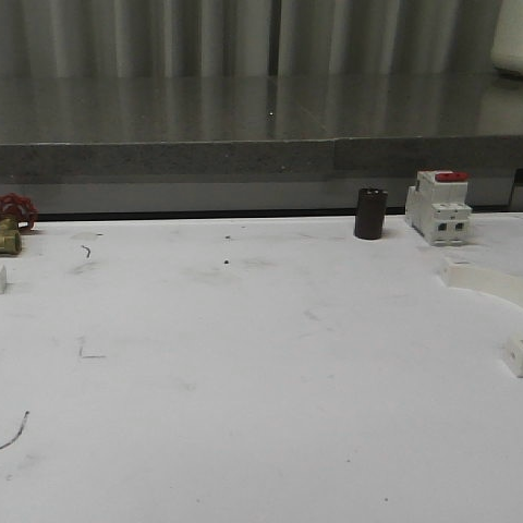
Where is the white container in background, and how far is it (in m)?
(518, 48), 1.017 m
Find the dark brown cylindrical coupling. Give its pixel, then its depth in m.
(369, 203), 0.576 m
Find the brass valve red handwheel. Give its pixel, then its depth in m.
(12, 213), 0.600 m
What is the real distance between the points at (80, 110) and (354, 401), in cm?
107.0
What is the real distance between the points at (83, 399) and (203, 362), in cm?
9.1
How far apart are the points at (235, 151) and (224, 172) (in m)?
0.03
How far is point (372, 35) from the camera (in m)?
1.25
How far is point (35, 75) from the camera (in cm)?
129.7
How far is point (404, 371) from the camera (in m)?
0.38
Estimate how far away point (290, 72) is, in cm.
121.6
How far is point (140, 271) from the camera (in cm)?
53.7
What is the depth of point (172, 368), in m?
0.39
